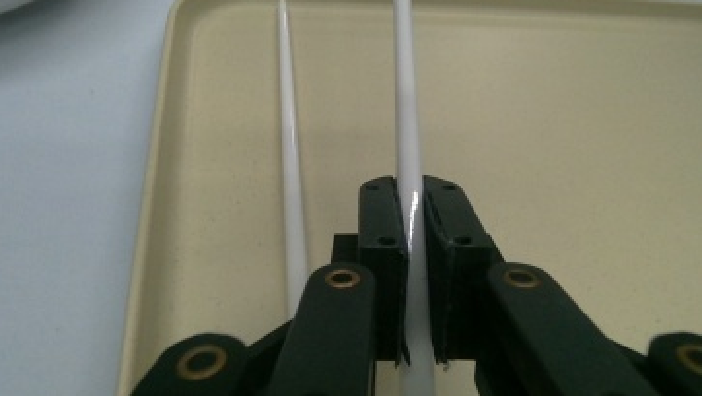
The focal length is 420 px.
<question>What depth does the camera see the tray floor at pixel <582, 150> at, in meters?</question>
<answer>Around 0.174 m.</answer>
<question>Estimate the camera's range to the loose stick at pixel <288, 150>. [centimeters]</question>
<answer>I'd say 15.1 cm.</answer>
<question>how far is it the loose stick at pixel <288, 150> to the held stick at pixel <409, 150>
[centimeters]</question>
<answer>Around 6.3 cm, point to point.</answer>
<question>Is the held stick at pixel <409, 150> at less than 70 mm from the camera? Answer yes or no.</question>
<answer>No.</answer>
